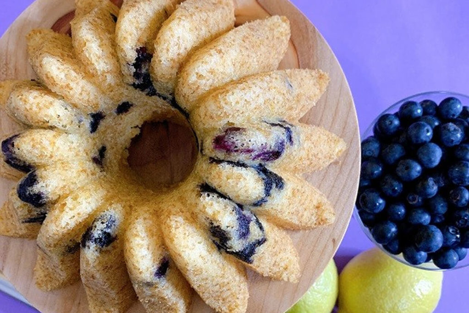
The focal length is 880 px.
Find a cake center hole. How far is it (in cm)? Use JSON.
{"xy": [162, 153], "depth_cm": 59.8}
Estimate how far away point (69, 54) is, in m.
0.55
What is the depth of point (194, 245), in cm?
52.7
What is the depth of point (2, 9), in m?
0.74
